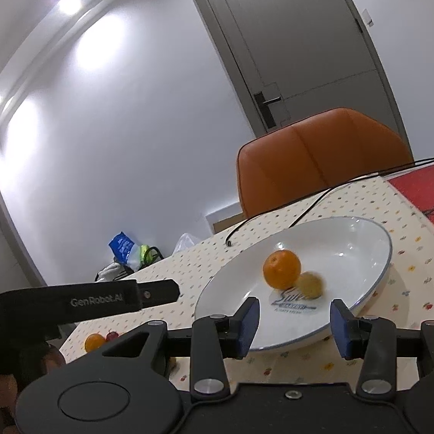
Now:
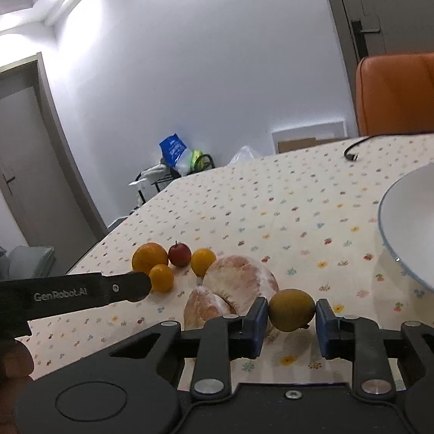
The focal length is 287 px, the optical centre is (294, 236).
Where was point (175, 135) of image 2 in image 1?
[122, 233]
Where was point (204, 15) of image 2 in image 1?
[126, 115]
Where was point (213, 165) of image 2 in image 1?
[161, 256]
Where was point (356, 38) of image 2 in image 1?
[261, 110]
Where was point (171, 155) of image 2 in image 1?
[121, 252]
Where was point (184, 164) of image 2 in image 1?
[134, 260]
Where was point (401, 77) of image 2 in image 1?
[275, 155]
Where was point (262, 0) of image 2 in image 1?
[173, 93]
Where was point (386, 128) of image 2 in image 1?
[264, 206]
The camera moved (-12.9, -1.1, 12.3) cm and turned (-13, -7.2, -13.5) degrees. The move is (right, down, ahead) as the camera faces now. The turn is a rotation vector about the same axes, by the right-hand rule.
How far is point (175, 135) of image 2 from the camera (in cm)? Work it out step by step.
Match in image 1: (122, 233)
Lens distortion: too large to triangulate
Depth ≈ 180.2 cm
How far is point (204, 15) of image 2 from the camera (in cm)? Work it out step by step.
Match in image 1: (126, 115)
Lens distortion: too large to triangulate
Depth ≈ 131.6 cm
